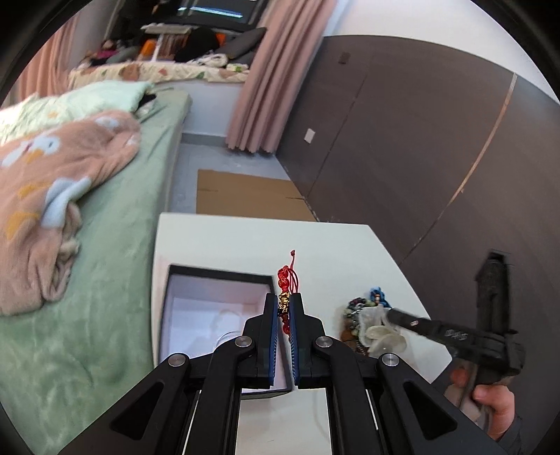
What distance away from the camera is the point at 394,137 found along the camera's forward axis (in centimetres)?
74.6

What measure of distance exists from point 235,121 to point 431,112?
1278 mm

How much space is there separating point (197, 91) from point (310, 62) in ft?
2.877

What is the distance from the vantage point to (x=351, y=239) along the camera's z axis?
0.421 m

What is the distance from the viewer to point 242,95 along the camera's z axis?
4.078 feet

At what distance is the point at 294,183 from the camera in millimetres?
1502

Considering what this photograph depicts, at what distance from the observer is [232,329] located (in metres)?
0.215

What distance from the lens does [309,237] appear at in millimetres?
379

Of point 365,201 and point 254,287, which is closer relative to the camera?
point 254,287

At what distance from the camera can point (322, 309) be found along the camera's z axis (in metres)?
0.278

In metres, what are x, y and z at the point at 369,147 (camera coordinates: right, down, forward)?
(0.412, -0.450, 0.878)

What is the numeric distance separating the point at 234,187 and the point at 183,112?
0.546 m

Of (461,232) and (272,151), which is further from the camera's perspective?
(272,151)

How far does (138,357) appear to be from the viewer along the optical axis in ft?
0.515

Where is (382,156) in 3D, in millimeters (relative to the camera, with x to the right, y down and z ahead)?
(442, -380, 817)

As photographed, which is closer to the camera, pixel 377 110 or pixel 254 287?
pixel 254 287

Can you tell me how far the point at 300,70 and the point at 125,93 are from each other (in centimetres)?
123.9

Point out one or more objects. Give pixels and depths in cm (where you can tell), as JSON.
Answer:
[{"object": "dark wardrobe wall", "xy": [402, 139], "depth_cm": 71.4}, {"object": "pink blanket", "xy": [46, 195]}, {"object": "green sheet", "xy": [116, 265], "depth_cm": 21.1}, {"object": "gold charm", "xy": [284, 303]}, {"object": "clear round dish", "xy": [228, 337]}]
